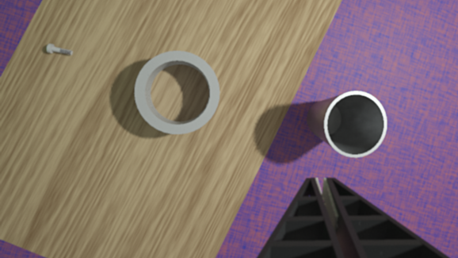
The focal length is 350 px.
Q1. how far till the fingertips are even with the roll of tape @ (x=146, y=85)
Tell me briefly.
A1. 282 mm forward.

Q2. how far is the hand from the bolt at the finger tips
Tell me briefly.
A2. My estimate: 414 mm.

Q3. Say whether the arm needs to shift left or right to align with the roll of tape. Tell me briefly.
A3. Left, I think.

